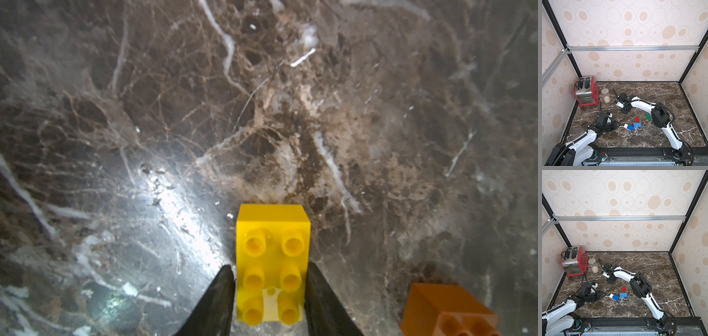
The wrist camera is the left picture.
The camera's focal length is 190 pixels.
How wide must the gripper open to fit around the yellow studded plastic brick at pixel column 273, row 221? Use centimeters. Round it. 3 centimeters
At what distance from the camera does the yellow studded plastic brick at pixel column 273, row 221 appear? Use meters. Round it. 0.08 meters
